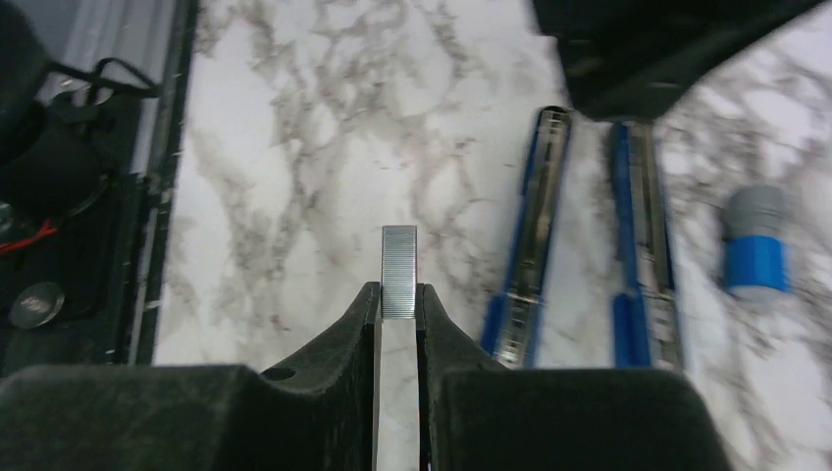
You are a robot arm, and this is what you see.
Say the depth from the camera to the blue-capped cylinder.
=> 10 inches.
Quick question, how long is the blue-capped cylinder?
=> 3 inches.
